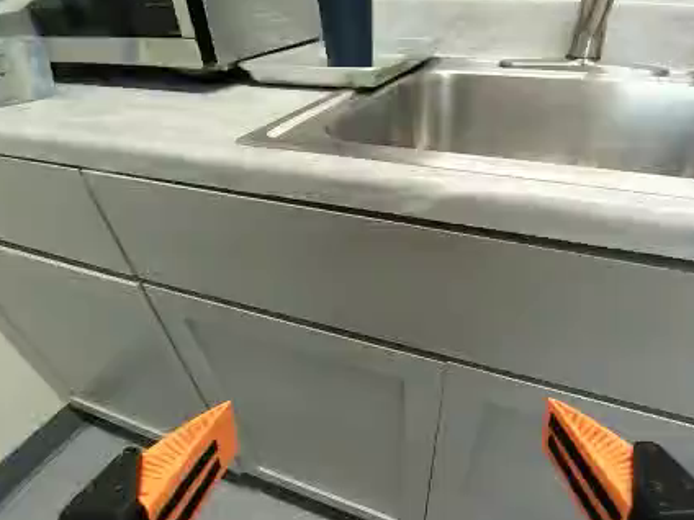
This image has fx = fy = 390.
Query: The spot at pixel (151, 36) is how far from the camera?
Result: 61.7 cm.
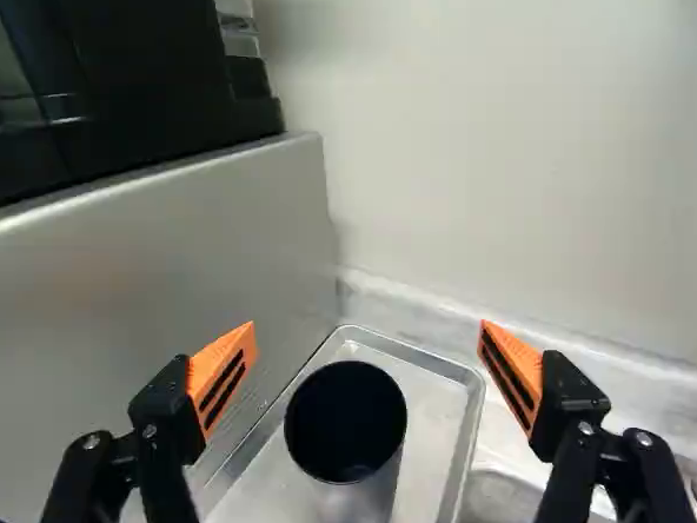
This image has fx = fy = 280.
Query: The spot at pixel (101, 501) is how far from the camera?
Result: 9.7 cm.
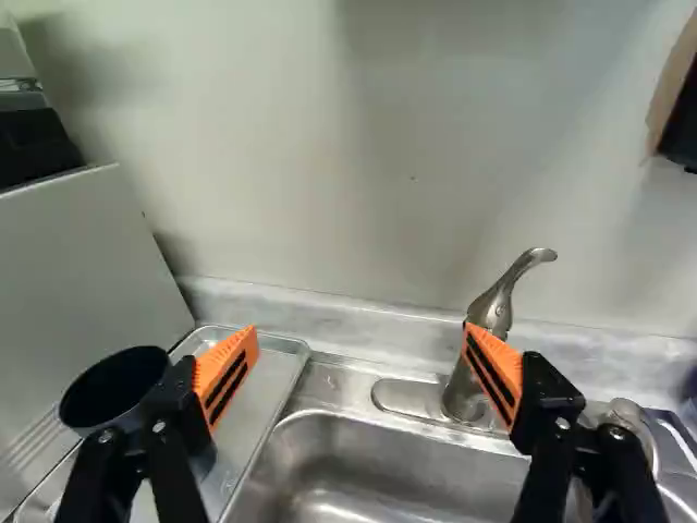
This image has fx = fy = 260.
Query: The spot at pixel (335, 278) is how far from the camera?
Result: 44.3 cm.
